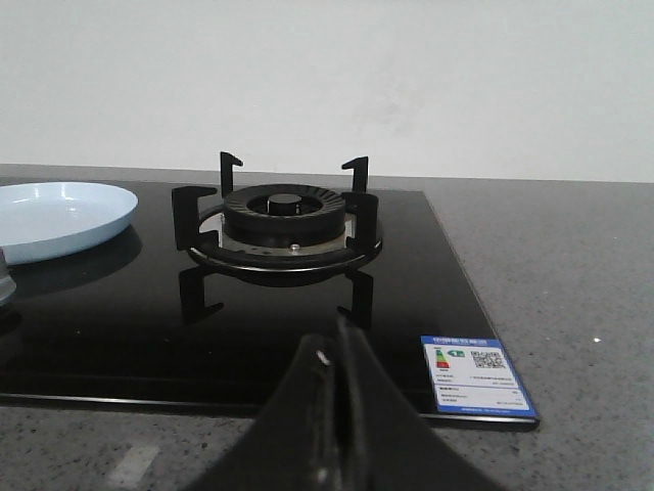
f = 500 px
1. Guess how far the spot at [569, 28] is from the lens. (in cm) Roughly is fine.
65 centimetres
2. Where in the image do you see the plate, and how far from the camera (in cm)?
[55, 218], 48 centimetres
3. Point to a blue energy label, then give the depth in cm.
[474, 373], 27 centimetres
